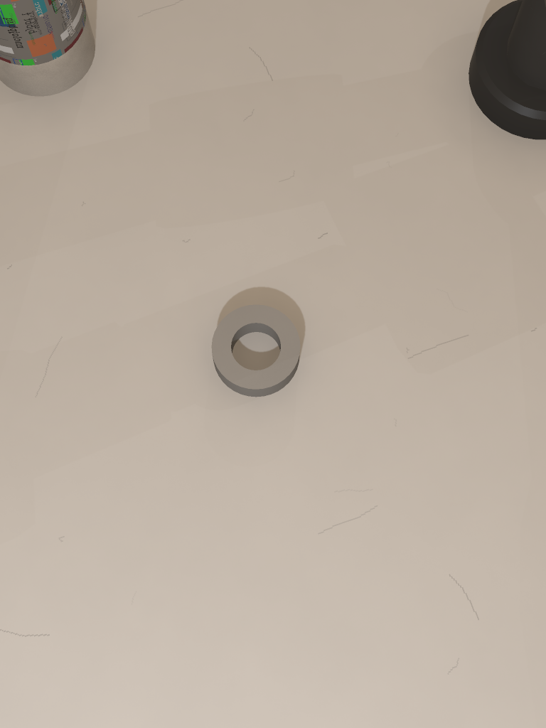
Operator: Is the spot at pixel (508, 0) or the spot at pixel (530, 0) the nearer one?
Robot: spot at pixel (530, 0)
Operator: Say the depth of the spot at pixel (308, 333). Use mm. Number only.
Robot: 711
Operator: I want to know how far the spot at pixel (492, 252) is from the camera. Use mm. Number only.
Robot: 728
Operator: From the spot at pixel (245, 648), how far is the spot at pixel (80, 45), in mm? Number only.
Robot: 417
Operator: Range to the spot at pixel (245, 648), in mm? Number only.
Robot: 654
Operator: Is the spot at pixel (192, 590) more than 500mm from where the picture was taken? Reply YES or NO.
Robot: YES
